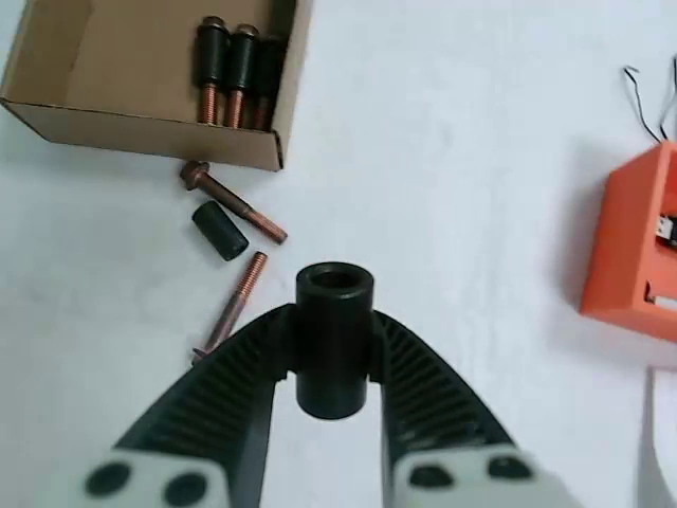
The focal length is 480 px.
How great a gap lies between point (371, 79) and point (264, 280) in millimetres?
153

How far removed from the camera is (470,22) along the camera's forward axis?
0.335m

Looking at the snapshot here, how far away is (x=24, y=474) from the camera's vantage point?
262mm

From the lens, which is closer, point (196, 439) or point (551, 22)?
point (196, 439)

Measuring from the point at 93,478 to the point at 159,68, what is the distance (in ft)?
0.985

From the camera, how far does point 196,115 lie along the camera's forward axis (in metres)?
0.309

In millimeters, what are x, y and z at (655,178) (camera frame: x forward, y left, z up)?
(265, -171, 42)

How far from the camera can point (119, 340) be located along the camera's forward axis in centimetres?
27.9

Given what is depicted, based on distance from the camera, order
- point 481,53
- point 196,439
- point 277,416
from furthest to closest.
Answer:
1. point 481,53
2. point 277,416
3. point 196,439

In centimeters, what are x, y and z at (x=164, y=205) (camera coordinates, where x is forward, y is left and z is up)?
(29.7, 11.4, 3.0)

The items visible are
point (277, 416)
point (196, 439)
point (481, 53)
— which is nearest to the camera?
point (196, 439)

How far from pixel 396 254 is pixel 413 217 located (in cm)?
2.7

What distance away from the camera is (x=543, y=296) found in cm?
29.7

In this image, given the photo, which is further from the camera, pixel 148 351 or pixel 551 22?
pixel 551 22

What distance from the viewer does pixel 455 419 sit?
0.092 m

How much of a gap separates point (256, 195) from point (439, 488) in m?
0.250

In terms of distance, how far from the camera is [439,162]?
12.30 inches

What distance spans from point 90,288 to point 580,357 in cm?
29.7

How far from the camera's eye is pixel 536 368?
287 mm

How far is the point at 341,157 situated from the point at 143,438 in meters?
0.247

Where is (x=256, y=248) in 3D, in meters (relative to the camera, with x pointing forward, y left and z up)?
(0.294, 0.056, 0.004)

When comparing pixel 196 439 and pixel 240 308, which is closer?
pixel 196 439

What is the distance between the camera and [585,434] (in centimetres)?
28.1
